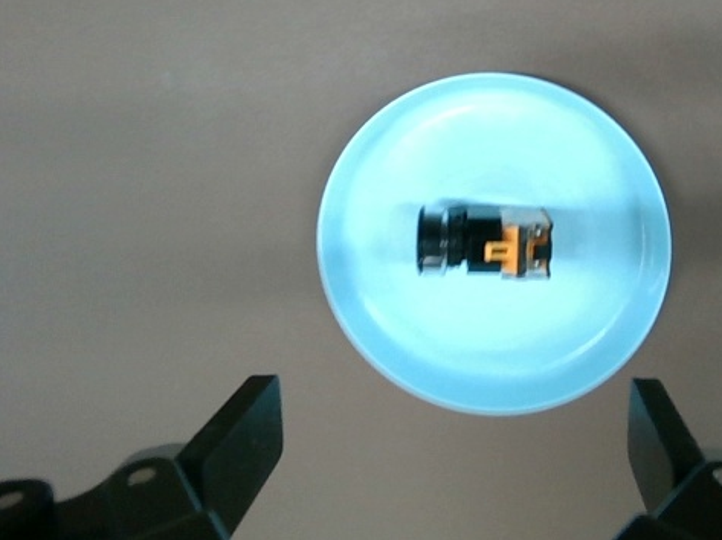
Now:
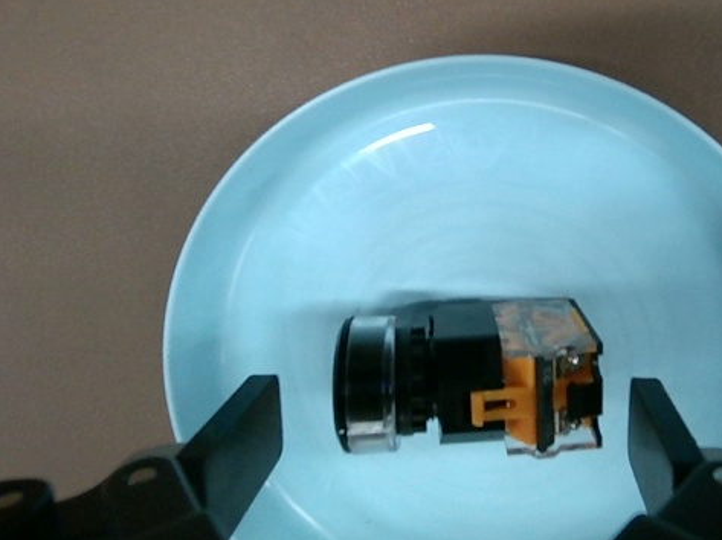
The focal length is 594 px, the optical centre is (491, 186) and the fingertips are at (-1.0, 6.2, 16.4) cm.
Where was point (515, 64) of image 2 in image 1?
[516, 80]
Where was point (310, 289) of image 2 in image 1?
[399, 194]
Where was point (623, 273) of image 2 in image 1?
[571, 195]
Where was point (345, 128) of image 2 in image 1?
[423, 107]
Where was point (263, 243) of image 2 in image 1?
[375, 167]
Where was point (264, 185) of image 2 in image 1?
[379, 135]
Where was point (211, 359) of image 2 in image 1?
[343, 228]
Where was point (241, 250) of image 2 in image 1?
[361, 171]
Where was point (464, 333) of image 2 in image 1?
[483, 216]
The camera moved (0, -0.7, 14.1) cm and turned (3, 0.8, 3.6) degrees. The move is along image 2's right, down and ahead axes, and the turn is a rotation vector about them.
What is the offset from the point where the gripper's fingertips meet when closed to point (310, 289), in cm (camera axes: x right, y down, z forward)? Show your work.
In image 1: (399, 194)
Lens distortion: small
Corrected for the turn = (399, 194) rotated by (-3, -0.8, -3.6) degrees = (392, 231)
Shift in x = 392 - 310 = 82 px
Pixels from centre = 392 - 491 = -99 px
Depth = (focal length * move right - pixels from centre * move ahead) / shift = (594 * 0 - (-99) * 14.1) / 82 = (0 - (-1395.9)) / 82 = 1395.9 / 82 = 17.0 cm
Right of the camera = (x - centre x) * depth / focal length = (310 - 491) * 17.0 / 594 = -5.2 cm
Down from the camera = (y - centre y) * depth / focal length = (289 - 186) * 17.0 / 594 = 2.9 cm
Offset = (right, down, depth) - fingertips = (-5.2, 2.9, 17.0) - (-1.0, 6.2, 16.4) = (-4.2, -3.3, 0.6) cm
Is that point where the fingertips would close? no
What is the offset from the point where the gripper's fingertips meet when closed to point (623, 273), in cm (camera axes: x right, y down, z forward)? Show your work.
In image 1: (571, 195)
Lens distortion: small
Corrected for the turn = (571, 195) rotated by (-3, -0.8, -3.6) degrees = (564, 221)
Shift in x = 564 - 623 = -59 px
Pixels from centre = 564 - 491 = 73 px
Depth = (focal length * move right - pixels from centre * move ahead) / shift = (594 * 0 - 73 * 14.1) / (-59) = (0 - 1029.3) / (-59) = -1029.3 / (-59) = 17.4 cm
Right of the camera = (x - centre x) * depth / focal length = (623 - 491) * 17.4 / 594 = 3.9 cm
Down from the camera = (y - centre y) * depth / focal length = (273 - 186) * 17.4 / 594 = 2.5 cm
Offset = (right, down, depth) - fingertips = (3.9, 2.5, 17.4) - (-1.0, 6.2, 16.4) = (4.9, -3.7, 1.0) cm
Is that point where the fingertips would close? no
